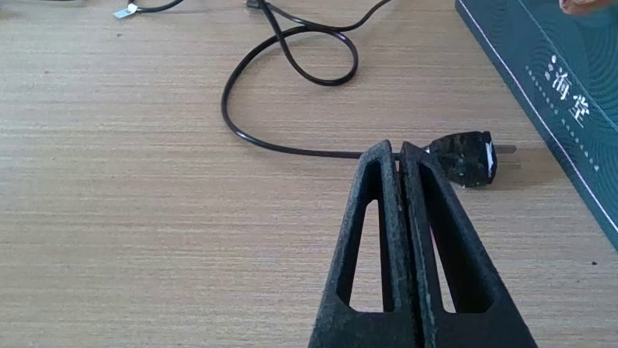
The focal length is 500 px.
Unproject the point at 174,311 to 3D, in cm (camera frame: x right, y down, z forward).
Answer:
(-6.5, 6.6, 25.0)

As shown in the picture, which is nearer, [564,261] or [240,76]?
[564,261]

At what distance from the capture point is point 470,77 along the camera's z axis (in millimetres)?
348

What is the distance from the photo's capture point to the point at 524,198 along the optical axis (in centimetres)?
27.7

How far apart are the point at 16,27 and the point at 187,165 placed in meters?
0.227

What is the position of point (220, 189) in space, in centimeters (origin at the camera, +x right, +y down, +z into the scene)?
(-5.1, 0.9, 29.8)

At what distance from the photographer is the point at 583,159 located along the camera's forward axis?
266mm

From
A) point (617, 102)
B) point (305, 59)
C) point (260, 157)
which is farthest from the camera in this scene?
point (305, 59)

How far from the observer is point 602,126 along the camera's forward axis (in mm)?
245

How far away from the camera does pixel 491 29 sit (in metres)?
0.344

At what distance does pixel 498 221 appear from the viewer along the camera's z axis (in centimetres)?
26.8

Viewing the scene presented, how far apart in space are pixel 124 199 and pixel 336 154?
125 mm

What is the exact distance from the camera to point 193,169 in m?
0.310

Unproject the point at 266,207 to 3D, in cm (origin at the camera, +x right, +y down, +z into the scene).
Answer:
(-2.3, 1.8, 28.7)

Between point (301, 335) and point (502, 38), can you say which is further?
point (502, 38)

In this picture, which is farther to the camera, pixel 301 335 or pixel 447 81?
pixel 447 81

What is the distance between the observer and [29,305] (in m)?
0.258

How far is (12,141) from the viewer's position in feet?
1.106

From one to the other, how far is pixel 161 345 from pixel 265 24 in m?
0.265

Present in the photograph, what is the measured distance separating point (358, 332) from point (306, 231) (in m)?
0.198

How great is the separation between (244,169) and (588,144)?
19.5 centimetres

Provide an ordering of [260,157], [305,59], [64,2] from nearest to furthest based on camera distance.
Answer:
[260,157]
[305,59]
[64,2]

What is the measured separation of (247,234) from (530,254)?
0.494ft
